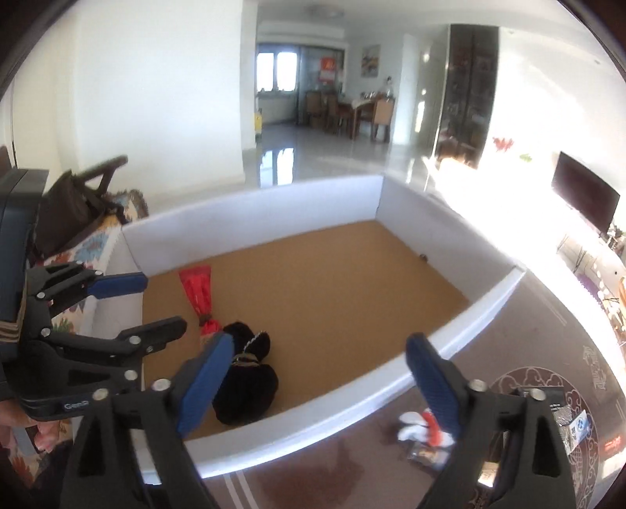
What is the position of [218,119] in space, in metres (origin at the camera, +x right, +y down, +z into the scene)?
(-0.949, -1.429, 1.852)

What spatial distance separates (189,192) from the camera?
214.8 centimetres

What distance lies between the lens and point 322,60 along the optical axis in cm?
409.6

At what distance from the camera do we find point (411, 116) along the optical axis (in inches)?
148.06

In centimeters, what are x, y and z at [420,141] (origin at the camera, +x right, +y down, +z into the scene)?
(193.2, -235.4, 376.0)

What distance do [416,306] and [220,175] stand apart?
247.1 cm

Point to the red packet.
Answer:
(200, 290)

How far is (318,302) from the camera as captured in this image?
1.006 feet

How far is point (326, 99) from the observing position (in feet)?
14.085

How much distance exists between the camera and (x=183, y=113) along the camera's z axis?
5.294ft

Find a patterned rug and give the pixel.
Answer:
[548,384]

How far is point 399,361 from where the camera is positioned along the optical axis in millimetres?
132

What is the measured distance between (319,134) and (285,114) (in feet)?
4.049

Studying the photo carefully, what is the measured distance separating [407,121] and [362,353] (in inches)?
193.56

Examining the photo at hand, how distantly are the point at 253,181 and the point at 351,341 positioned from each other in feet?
7.963

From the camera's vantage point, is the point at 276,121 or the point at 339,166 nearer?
the point at 339,166

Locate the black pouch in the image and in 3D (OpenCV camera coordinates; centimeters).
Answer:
(247, 380), at (-6.0, 9.7, 18.4)

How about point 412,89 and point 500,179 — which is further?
point 412,89

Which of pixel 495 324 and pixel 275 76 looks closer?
pixel 495 324

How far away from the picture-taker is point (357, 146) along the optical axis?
3.645m
